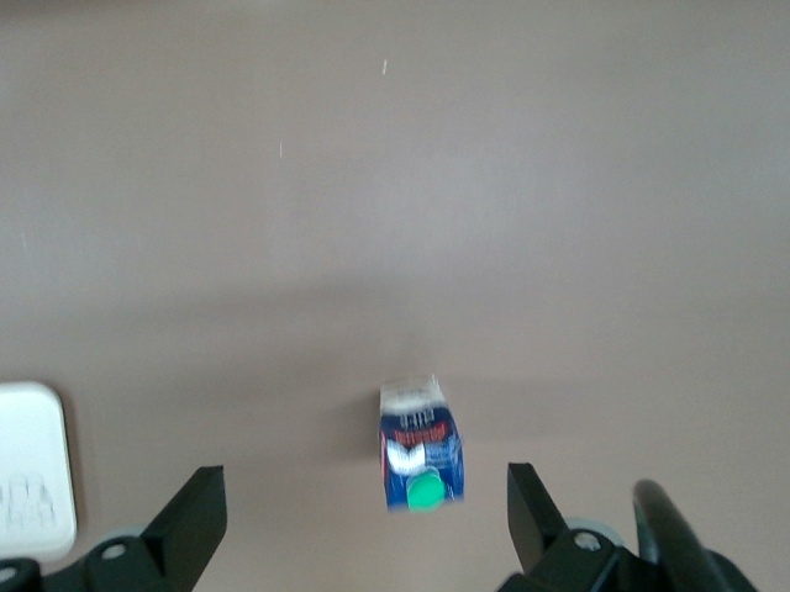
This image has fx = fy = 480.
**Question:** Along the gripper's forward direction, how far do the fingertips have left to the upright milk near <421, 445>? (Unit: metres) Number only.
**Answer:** 0.249

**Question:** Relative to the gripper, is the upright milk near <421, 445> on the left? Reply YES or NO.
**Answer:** NO.

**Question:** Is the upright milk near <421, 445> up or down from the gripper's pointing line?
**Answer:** down

